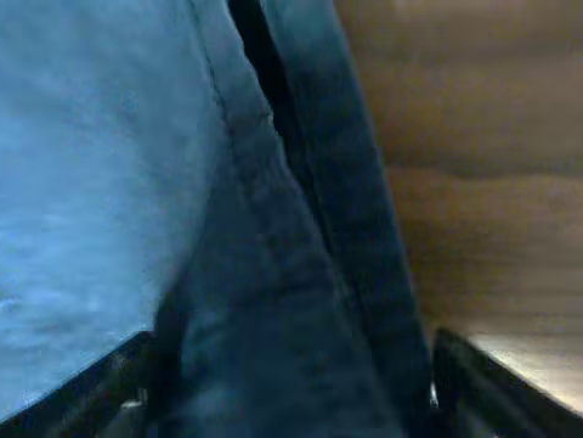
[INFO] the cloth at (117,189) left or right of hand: Left
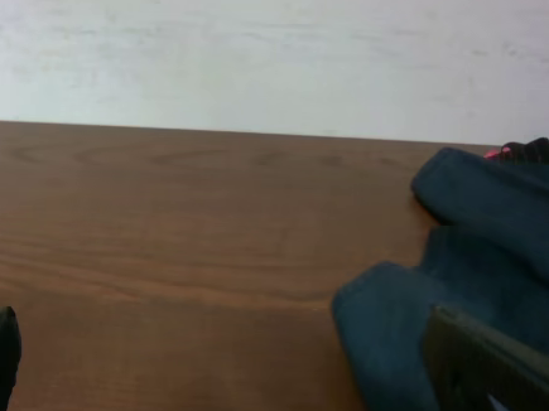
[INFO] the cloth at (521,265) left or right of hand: Right
